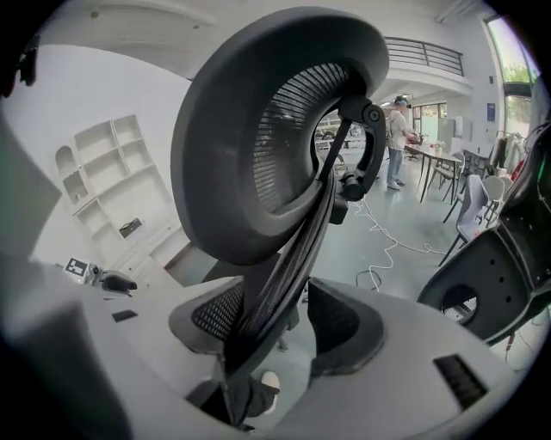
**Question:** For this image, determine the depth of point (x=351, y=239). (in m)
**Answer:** about 1.241 m

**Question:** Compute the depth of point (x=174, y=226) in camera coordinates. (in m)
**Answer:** about 1.016 m

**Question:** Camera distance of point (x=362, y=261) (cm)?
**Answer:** about 99.5 cm

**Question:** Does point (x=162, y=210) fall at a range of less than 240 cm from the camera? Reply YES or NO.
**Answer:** YES

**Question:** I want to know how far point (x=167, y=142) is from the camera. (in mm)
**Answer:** about 1233 mm

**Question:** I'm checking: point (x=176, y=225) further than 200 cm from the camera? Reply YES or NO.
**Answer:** NO

